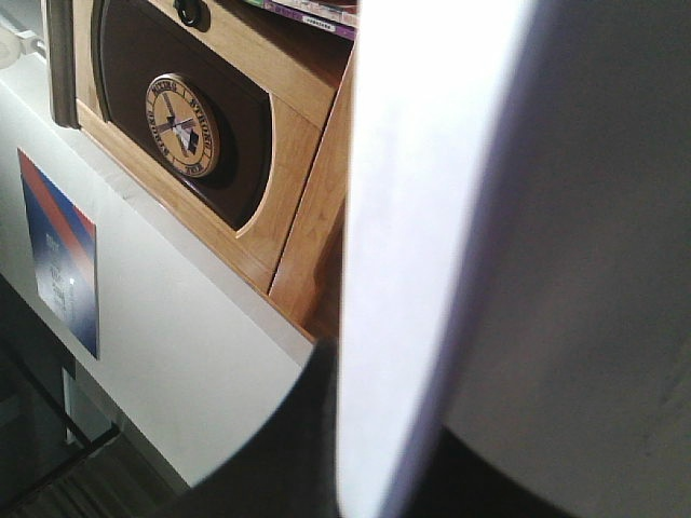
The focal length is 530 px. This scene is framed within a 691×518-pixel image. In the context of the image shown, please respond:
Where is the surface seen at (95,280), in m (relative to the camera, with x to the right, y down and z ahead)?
(-0.599, 0.088, 1.280)

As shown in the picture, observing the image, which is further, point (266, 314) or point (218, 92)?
point (266, 314)

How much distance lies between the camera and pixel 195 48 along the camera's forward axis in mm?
708

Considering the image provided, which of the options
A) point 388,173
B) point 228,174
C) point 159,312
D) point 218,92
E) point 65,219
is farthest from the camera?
point 65,219

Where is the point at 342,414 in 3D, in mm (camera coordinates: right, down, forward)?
(-1, 25, 79)

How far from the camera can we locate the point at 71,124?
1037mm

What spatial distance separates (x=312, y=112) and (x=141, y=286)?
0.674 m

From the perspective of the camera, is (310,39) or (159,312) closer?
(310,39)

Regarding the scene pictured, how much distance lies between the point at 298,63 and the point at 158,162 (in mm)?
400

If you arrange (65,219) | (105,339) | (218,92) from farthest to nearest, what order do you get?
(105,339) > (65,219) > (218,92)

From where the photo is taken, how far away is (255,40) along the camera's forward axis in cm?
63.4

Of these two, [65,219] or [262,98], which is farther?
[65,219]

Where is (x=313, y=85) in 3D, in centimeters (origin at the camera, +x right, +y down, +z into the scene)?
(-3.8, -18.0, 61.1)

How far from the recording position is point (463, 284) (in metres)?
0.064

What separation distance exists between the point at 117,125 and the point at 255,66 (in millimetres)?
408

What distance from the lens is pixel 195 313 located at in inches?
40.37

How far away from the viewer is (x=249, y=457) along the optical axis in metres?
0.077

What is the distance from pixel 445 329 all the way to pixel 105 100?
1.004 metres

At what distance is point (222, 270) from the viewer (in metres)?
0.942

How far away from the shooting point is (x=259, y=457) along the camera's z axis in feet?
0.253

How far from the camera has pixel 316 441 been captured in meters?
0.082

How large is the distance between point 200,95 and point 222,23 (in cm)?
12.3

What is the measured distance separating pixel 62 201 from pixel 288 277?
0.695 metres
